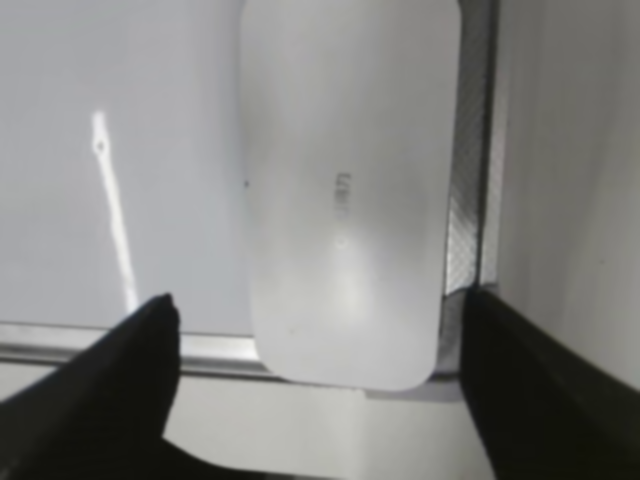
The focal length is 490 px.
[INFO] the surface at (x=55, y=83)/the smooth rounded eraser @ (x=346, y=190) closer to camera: smooth rounded eraser @ (x=346, y=190)
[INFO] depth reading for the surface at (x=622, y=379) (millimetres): 191
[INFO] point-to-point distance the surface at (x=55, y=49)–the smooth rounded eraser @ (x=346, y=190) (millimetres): 128
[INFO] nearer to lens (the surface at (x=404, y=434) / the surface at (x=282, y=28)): surface at (x=282, y=28)
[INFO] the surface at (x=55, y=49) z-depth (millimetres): 188
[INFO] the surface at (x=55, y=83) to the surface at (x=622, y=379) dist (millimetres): 248
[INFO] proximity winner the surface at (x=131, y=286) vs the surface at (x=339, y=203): surface at (x=339, y=203)
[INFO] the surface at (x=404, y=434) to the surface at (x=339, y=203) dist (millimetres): 121
